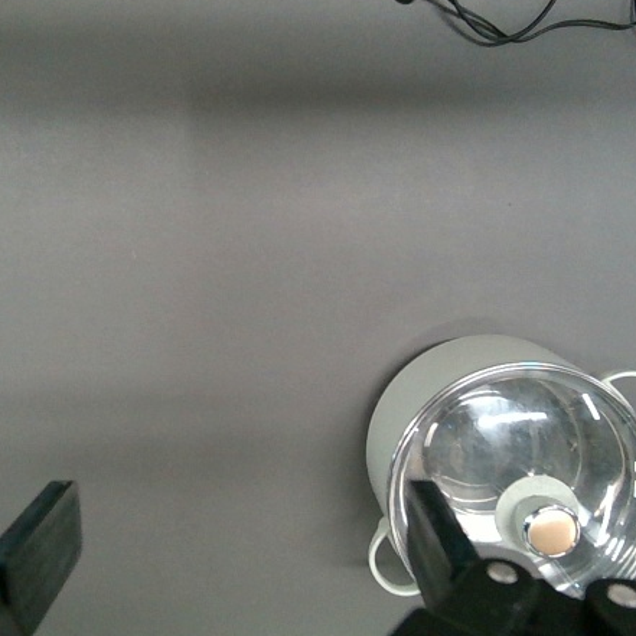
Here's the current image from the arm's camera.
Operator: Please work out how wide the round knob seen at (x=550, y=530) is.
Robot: To fit around the round knob seen at (x=550, y=530), the fingers should spread 3.9 cm.
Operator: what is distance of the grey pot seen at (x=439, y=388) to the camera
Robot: The z-distance from the camera to the grey pot seen at (x=439, y=388) is 49.2 cm.
